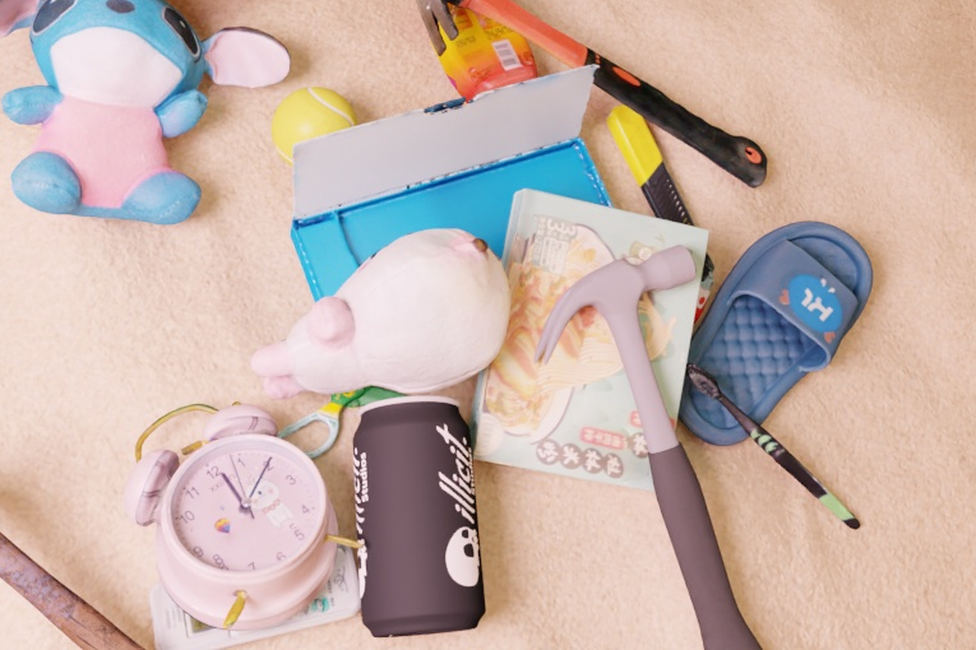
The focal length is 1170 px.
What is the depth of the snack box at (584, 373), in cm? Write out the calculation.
Edge pixels: (613, 209), (563, 476)
Physical size across the line of sight: about 19.6 cm
Size in the image = sqrt((613 - 563)^2 + (476 - 209)^2) = 272 px
Depth = focal length * physical size / size in the image = 1170 * 19.6 / 272 = 84.3 cm
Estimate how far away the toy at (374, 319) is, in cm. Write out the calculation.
Edge pixels: (269, 396), (490, 249)
Physical size across the line of sight: about 17.8 cm
Size in the image = sqrt((490 - 269)^2 + (396 - 249)^2) = 265 px
Depth = focal length * physical size / size in the image = 1170 * 17.8 / 265 = 78.6 cm
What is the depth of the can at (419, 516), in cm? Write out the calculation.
Edge pixels: (408, 396), (428, 633)
Physical size across the line of sight: about 15.8 cm
Size in the image = sqrt((428 - 408)^2 + (633 - 396)^2) = 238 px
Depth = focal length * physical size / size in the image = 1170 * 15.8 / 238 = 77.7 cm
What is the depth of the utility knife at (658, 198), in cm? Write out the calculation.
Edge pixels: (617, 105), (710, 290)
Physical size across the line of sight: about 16.8 cm
Size in the image = sqrt((710 - 617)^2 + (290 - 105)^2) = 207 px
Depth = focal length * physical size / size in the image = 1170 * 16.8 / 207 = 95.0 cm
